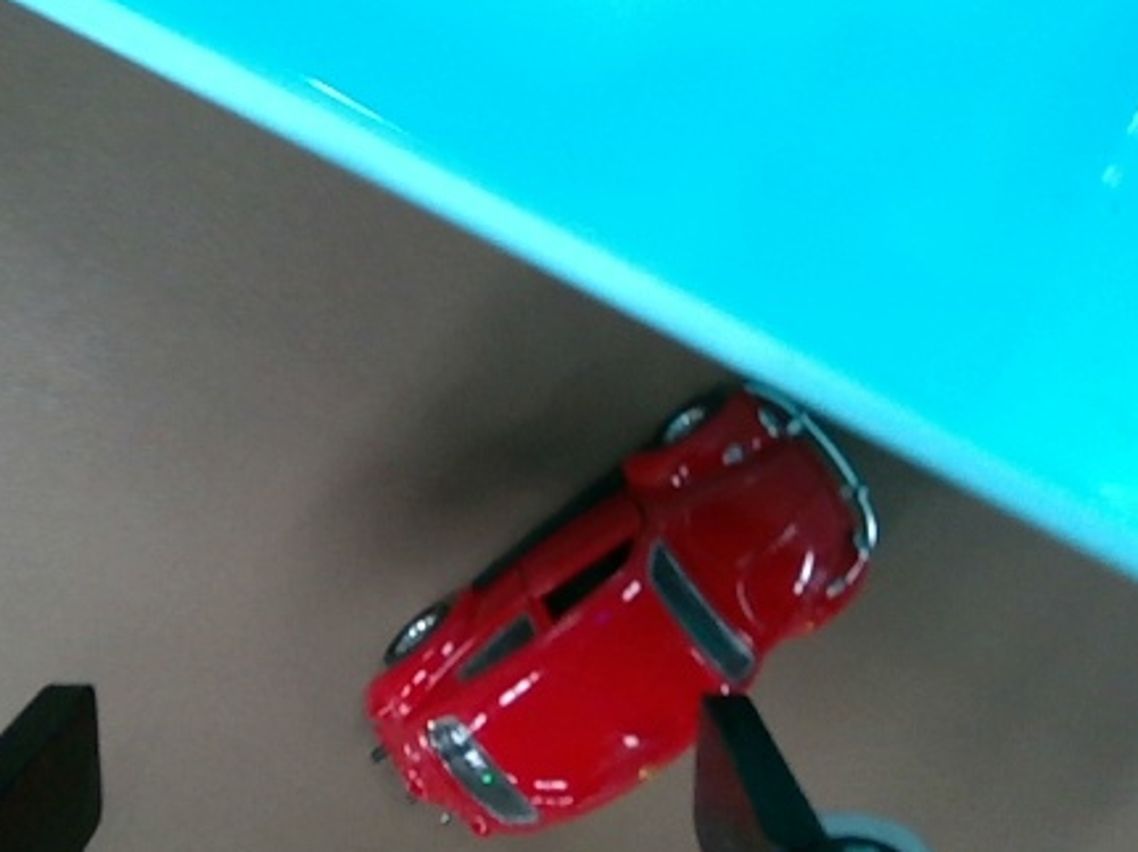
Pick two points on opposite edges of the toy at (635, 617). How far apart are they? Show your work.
Physical size ≈ 11.2 cm
Opposite edges: (410, 793), (841, 457)
Apparent size = √((841 − 410)² + (793 − 457)²) = 546 px
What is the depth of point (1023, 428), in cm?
21.6
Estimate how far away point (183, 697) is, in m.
0.223
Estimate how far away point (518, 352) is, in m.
0.217
